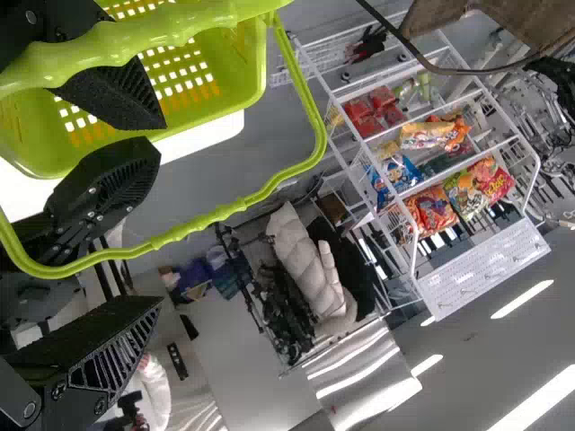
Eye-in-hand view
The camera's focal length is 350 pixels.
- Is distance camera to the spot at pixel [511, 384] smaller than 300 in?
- yes
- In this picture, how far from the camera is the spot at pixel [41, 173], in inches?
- approx. 13.5 in
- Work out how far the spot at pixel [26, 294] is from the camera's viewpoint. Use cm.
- approx. 26.8 cm
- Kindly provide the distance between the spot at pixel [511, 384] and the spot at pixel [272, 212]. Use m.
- approx. 3.058 m
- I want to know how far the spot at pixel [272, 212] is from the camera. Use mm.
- approx. 3827 mm
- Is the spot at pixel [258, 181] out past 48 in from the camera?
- yes
